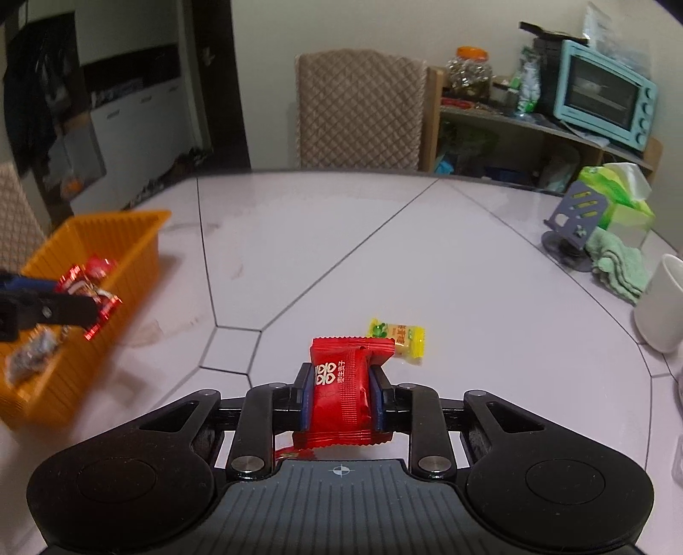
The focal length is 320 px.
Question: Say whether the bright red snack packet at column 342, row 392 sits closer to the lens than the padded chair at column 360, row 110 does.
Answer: Yes.

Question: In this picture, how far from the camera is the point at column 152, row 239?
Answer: Approximately 29.0 cm.

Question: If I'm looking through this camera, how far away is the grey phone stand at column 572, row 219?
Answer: Approximately 30.9 cm.

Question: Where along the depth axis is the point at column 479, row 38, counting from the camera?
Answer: Approximately 82.0 cm.

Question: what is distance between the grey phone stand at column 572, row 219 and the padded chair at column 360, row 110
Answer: Approximately 84.5 cm.

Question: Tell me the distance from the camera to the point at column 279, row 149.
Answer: Approximately 131.6 cm.

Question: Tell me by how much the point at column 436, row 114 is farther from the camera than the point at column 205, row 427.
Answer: Approximately 69.6 cm.

